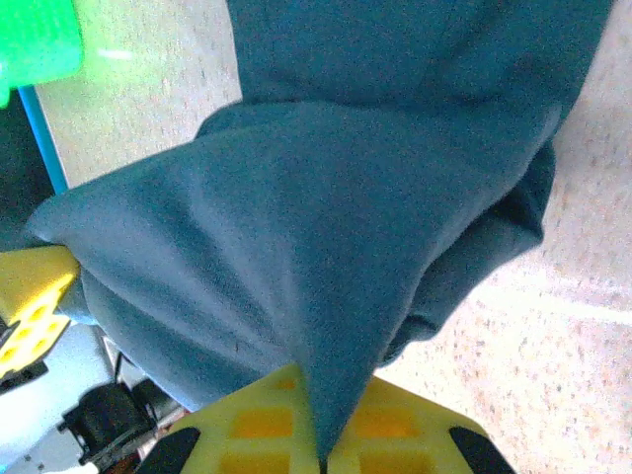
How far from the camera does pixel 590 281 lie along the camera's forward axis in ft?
0.651

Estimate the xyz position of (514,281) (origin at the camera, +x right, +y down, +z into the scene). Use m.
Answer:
(0.114, 0.024, 0.222)

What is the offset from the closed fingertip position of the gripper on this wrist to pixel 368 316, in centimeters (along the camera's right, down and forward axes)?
(1.1, -1.6, 0.1)

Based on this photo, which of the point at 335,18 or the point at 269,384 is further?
the point at 335,18

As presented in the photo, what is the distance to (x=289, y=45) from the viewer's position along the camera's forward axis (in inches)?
10.08

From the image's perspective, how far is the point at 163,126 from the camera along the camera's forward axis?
1.278 feet

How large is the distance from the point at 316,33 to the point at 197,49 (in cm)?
13.1

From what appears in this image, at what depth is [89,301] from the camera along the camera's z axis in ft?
0.598

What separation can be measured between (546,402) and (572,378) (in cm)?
2.5

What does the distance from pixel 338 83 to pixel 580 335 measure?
7.97 inches

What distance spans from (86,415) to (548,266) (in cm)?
50.8

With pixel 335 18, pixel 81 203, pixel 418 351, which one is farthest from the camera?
pixel 418 351

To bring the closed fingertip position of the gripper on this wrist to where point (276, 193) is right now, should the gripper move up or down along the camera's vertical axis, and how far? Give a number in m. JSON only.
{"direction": "up", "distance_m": 0.051}

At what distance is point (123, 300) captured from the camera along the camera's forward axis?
17.0cm

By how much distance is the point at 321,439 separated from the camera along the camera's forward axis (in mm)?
62

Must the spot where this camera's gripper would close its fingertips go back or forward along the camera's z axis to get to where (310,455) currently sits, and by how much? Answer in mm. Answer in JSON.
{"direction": "back", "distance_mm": 37}

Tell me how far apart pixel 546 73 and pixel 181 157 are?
16.8 centimetres

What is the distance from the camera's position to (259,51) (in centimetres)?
27.4

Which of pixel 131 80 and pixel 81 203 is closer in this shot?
pixel 81 203

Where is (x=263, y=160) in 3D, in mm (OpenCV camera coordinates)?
(-20, -29, 141)

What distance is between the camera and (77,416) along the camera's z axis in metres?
0.453

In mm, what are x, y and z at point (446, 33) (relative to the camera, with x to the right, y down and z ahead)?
(66, -107, 197)

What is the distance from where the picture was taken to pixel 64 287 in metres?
0.182

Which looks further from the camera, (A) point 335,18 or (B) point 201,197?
(A) point 335,18

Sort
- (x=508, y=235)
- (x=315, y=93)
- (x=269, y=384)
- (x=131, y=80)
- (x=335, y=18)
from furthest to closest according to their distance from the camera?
(x=131, y=80) → (x=315, y=93) → (x=335, y=18) → (x=508, y=235) → (x=269, y=384)

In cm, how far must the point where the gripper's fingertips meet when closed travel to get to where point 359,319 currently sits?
1.8

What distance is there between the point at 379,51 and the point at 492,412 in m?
0.243
